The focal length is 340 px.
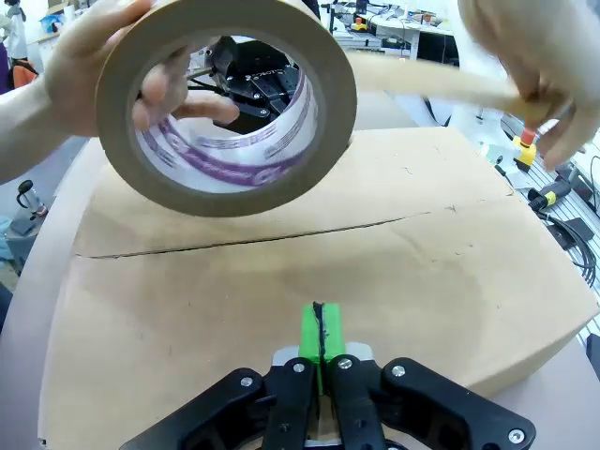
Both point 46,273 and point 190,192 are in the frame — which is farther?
point 46,273

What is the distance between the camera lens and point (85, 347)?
0.482 ft

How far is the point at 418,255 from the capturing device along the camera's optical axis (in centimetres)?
20.1

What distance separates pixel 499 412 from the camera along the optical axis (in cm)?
6.9

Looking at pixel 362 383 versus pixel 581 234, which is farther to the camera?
pixel 581 234

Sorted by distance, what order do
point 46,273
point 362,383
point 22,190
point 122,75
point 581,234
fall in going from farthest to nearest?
point 22,190 > point 581,234 > point 46,273 > point 122,75 > point 362,383

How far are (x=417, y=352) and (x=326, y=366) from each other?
7.0cm

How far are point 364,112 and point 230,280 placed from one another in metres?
0.502

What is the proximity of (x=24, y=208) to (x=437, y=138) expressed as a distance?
1.509 meters

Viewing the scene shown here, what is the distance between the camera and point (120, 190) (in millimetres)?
251

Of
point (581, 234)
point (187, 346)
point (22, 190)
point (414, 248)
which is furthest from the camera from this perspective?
point (22, 190)

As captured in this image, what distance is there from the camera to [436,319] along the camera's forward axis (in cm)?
16.6

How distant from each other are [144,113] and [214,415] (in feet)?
0.445

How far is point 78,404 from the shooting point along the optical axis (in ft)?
0.407

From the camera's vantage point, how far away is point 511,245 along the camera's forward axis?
0.208m

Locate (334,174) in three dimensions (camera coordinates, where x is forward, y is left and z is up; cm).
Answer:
(26.3, -2.9, 4.2)

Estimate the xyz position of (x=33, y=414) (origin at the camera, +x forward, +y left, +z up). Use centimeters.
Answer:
(19.4, 22.8, -16.1)

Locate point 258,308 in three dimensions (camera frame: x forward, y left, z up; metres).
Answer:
(0.171, 0.020, -0.041)

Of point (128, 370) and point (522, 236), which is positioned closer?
point (128, 370)

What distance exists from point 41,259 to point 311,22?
389 millimetres

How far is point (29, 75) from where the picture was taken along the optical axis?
2037 millimetres

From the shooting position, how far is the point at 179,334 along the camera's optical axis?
0.158 metres

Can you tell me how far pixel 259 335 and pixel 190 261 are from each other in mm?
64
